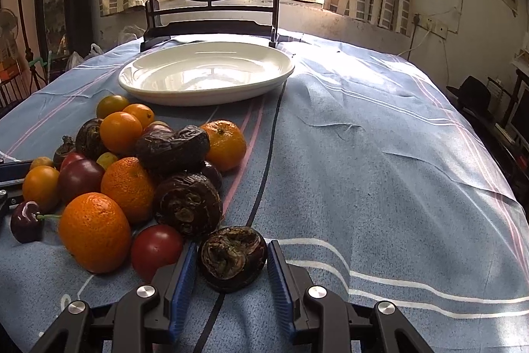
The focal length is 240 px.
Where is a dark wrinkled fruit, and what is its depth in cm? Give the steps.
Position in the image: (232, 258)
Endpoints: (205, 279), (260, 234)
Size in the image = sqrt((260 - 205)^2 + (279 - 234)^2) = 71 px
Real size: about 3.5 cm
Distance from the camera = focal length * real size / size in the image = 240 * 3.5 / 71 = 11.8 cm
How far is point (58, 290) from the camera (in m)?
0.10
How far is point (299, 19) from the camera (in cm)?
95.9
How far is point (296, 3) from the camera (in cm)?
90.3
